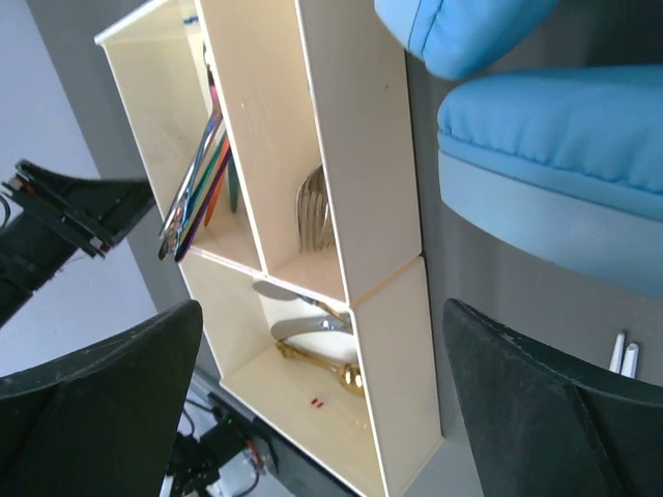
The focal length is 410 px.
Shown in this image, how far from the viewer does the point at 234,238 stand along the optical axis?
0.336m

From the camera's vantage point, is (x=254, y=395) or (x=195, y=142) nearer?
(x=195, y=142)

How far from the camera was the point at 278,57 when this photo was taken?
239 mm

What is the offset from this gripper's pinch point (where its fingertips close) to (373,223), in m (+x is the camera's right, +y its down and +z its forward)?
(0.026, -0.035, 0.066)

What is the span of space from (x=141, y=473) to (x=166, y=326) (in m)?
0.038

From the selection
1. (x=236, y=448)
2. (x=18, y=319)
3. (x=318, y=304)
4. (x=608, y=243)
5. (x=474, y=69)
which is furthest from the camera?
(x=18, y=319)

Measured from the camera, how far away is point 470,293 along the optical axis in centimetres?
24.5

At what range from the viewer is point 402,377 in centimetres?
26.0

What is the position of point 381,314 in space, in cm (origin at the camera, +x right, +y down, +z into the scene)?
(2.9, 3.6, 23.3)

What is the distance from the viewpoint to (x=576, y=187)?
9.6cm

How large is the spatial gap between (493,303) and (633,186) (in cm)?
15.9

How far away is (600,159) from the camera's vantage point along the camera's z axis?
0.291 feet

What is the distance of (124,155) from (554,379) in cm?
61.7

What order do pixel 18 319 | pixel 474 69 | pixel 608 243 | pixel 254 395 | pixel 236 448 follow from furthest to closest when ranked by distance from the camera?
pixel 18 319 → pixel 236 448 → pixel 254 395 → pixel 474 69 → pixel 608 243

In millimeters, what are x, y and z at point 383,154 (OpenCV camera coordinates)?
(27, -51, 212)

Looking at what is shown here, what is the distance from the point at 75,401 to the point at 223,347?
0.359m

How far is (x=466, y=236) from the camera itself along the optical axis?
0.758ft

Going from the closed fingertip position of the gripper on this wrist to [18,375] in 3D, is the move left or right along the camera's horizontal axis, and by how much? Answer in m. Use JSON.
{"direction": "left", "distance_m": 0.059}

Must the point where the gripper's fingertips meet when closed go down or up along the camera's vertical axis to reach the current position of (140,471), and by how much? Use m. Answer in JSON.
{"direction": "down", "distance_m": 0.035}

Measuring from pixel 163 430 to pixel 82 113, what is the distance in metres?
0.675

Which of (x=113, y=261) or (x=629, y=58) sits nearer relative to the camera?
(x=629, y=58)

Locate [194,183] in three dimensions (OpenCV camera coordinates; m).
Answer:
(-0.106, -0.053, 0.313)

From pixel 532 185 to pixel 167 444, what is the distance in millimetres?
125

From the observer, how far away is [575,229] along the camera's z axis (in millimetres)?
100

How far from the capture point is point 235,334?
16.91 inches

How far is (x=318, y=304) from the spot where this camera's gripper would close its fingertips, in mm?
195
